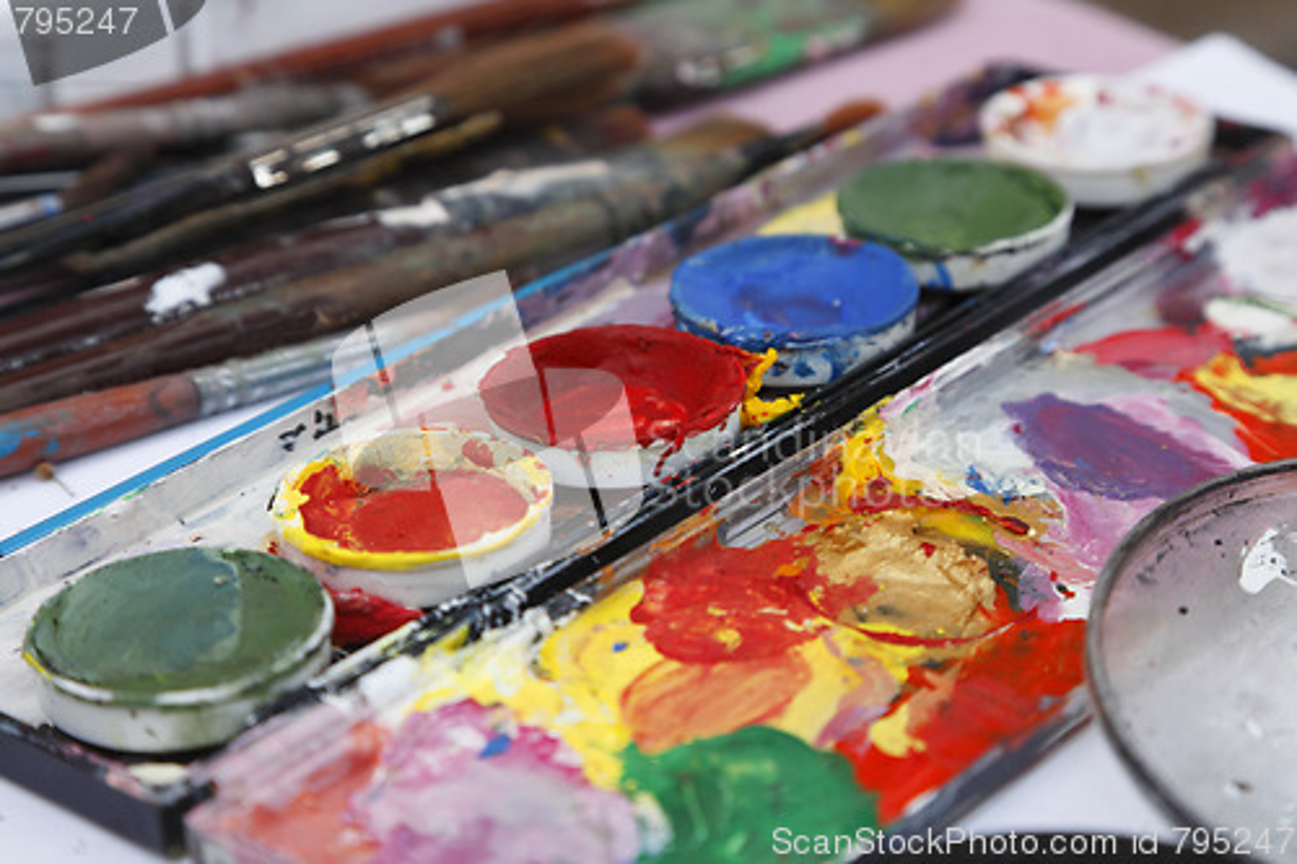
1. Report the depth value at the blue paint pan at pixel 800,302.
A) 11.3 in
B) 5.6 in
A
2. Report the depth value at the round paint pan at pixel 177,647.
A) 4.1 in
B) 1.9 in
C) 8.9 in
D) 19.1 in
C
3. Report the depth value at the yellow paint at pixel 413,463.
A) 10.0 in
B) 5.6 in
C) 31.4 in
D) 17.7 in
A
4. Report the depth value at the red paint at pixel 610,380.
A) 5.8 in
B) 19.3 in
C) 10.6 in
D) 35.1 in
C
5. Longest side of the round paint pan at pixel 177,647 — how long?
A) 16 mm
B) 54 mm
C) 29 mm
C
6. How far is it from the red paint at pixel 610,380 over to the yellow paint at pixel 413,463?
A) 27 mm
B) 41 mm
A
